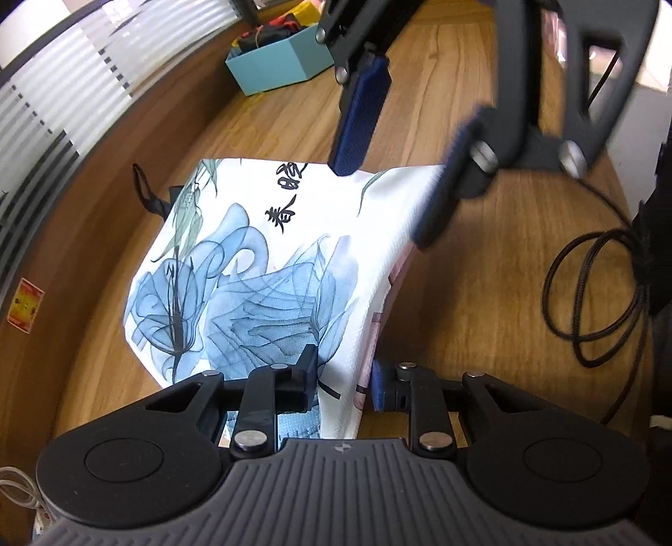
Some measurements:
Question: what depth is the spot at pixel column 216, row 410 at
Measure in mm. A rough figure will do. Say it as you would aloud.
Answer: eighty millimetres

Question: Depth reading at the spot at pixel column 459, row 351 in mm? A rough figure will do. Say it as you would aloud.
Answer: one hundred sixty-nine millimetres

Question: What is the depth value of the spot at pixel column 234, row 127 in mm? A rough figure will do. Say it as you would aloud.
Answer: four hundred twenty-six millimetres

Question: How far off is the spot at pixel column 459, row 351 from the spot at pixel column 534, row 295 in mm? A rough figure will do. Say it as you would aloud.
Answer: sixty millimetres

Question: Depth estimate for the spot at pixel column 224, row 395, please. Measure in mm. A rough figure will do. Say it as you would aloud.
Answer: eighty-eight millimetres

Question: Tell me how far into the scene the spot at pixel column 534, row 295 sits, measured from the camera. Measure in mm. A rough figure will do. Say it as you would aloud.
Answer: one hundred sixty-eight millimetres

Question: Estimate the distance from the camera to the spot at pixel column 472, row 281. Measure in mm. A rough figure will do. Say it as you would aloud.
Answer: one hundred eighty-eight millimetres

